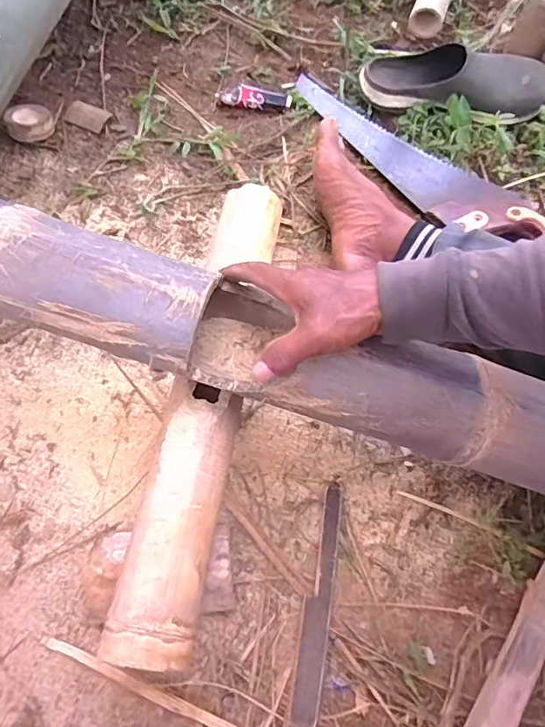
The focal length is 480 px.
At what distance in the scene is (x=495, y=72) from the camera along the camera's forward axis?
2.156ft

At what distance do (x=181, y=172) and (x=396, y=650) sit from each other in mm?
646

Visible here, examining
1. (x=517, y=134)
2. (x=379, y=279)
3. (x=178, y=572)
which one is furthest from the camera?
(x=517, y=134)

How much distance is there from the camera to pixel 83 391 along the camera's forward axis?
0.57 metres

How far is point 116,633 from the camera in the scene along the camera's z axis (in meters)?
0.37

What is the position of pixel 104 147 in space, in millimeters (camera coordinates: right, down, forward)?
(-251, -325, 717)

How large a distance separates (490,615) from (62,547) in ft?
1.40

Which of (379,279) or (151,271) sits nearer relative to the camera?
(379,279)

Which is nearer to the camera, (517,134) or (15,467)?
(15,467)

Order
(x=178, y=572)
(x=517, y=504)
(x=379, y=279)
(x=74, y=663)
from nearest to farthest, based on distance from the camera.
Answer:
(x=379, y=279) < (x=178, y=572) < (x=74, y=663) < (x=517, y=504)

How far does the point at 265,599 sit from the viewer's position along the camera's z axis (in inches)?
19.17

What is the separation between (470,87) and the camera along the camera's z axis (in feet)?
2.17

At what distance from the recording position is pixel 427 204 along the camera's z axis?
25.86 inches

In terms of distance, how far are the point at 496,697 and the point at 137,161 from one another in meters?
0.76

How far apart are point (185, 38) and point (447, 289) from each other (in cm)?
75.5

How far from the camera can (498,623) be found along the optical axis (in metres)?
0.47

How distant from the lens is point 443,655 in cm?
46.6

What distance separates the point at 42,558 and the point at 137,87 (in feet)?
2.29

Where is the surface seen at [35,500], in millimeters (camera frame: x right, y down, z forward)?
(-251, 143, 526)

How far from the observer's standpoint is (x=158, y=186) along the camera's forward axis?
69.1 centimetres

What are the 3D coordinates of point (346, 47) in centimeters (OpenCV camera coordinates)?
(11.9, -50.4, 74.6)

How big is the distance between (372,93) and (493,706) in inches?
29.87

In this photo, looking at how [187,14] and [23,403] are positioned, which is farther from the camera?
[187,14]
